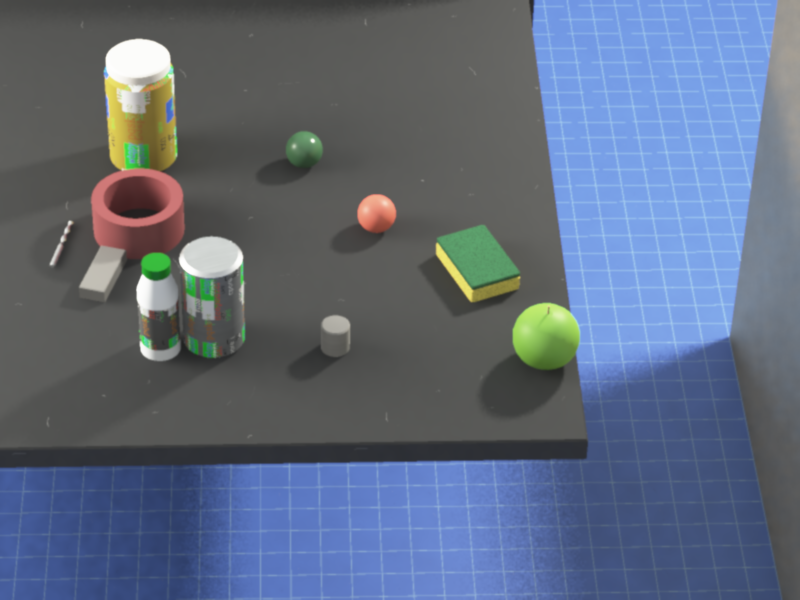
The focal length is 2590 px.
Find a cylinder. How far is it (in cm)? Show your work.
Position in the image: (335, 336)
Edges: (335, 315), (335, 356)
Apparent span = 356 − 315 = 41 px
True span ≈ 4.4 cm
Depth = focal length × true span ÷ apparent span = 2590 × 4.4 ÷ 41 = 278.0 cm
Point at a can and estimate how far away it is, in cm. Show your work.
Position in the image: (212, 297)
Edges: (210, 237), (214, 357)
Apparent span = √((214 − 210)² + (357 − 237)²) = 120 px
True span ≈ 13.2 cm
Depth = focal length × true span ÷ apparent span = 2590 × 13.2 ÷ 120 = 284.9 cm
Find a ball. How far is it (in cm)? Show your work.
Position in the image: (304, 149)
Edges: (286, 149), (322, 149)
Apparent span = 322 − 286 = 36 px
True span ≈ 4.2 cm
Depth = focal length × true span ÷ apparent span = 2590 × 4.2 ÷ 36 = 302.2 cm
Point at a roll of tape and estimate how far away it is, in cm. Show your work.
Position in the image: (136, 196)
Edges: (93, 216), (183, 210)
Apparent span = √((183 − 93)² + (216 − 210)²) = 90 px
True span ≈ 10.0 cm
Depth = focal length × true span ÷ apparent span = 2590 × 10.0 ÷ 90 = 287.8 cm
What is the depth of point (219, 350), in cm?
276.6
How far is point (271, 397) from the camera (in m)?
2.735
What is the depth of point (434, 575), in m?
3.392
